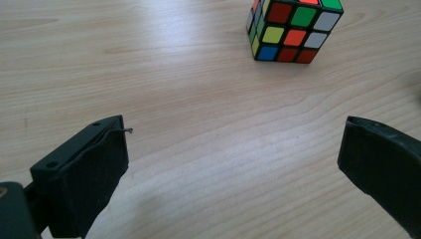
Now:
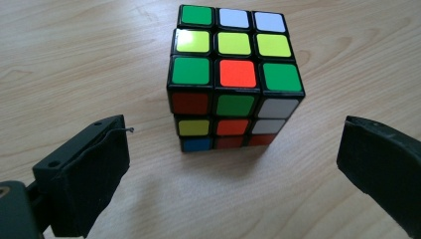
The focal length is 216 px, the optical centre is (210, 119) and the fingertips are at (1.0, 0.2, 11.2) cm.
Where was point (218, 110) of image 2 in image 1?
[292, 20]
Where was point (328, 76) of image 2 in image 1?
[346, 34]
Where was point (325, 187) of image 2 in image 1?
[345, 89]
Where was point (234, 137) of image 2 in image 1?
[292, 49]
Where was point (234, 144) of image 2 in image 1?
[289, 57]
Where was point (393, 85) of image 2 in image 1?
[392, 44]
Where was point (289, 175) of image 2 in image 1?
[322, 80]
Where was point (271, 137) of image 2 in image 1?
[313, 54]
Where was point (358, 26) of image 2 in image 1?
[369, 7]
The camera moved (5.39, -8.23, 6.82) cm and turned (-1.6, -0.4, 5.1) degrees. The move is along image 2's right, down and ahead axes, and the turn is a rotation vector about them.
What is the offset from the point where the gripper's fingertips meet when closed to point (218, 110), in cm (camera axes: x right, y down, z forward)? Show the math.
Match in image 1: (292, 20)
Lens distortion: small
Without the rotation = (292, 20) rotated by (1.6, 0.4, -5.1) degrees = (285, 5)
Shift in y = 5 − 110 = -105 px
Pixels from centre = 5 − 119 = -114 px
Depth = (focal length × move down − pixels from centre × move ahead) ÷ shift = (216 × (-8.23) − (-114) × 6.82) ÷ (-105) = (-1777.68 − (-777.48)) ÷ (-105) = -1000.2 ÷ (-105) = 9.5 cm
Right of the camera = (x − centre x) × depth ÷ focal length = (218 − 210) × 9.5 ÷ 216 = 0.4 cm
Down from the camera = (y − centre y) × depth ÷ focal length = (110 − 119) × 9.5 ÷ 216 = -0.4 cm
From the fingertips = (right, down, depth) − fingertips = (0.4, -0.4, 9.5) − (1.0, 0.2, 11.2) = (-0.6, -0.6, -1.7) cm
Would closing now pinch that exact spot? maybe
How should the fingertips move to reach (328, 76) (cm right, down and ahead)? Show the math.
Match in image 1: (346, 34)
Lens distortion: small
Without the rotation = (346, 34) rotated by (1.6, 0.4, -5.1) degrees = (341, 14)
Shift in y = 14 − 76 = -62 px
Pixels from centre = 14 − 119 = -105 px
Depth = (focal length × move down − pixels from centre × move ahead) ÷ shift = (216 × (-8.23) − (-105) × 6.82) ÷ (-62) = (-1777.68 − (-716.1)) ÷ (-62) = -1061.58 ÷ (-62) = 17.1 cm
Right of the camera = (x − centre x) × depth ÷ focal length = (328 − 210) × 17.1 ÷ 216 = 9.3 cm
Down from the camera = (y − centre y) × depth ÷ focal length = (76 − 119) × 17.1 ÷ 216 = -3.4 cm
From the fingertips = (right, down, depth) − fingertips = (9.3, -3.4, 17.1) − (1.0, 0.2, 11.2) = (8.3, -3.6, 5.9) cm
Would closing now pinch that exact spot? no
